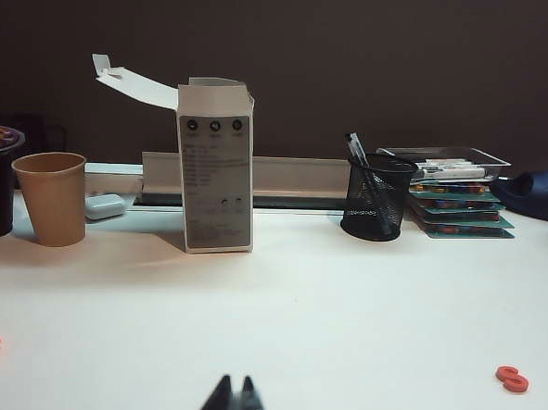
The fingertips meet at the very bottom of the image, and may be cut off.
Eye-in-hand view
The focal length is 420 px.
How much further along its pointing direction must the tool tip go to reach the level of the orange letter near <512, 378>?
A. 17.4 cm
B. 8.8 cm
A
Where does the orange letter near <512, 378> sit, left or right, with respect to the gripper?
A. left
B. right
B
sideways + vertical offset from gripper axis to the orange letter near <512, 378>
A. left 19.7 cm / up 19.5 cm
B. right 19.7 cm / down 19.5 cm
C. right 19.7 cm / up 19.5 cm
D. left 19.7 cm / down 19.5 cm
B
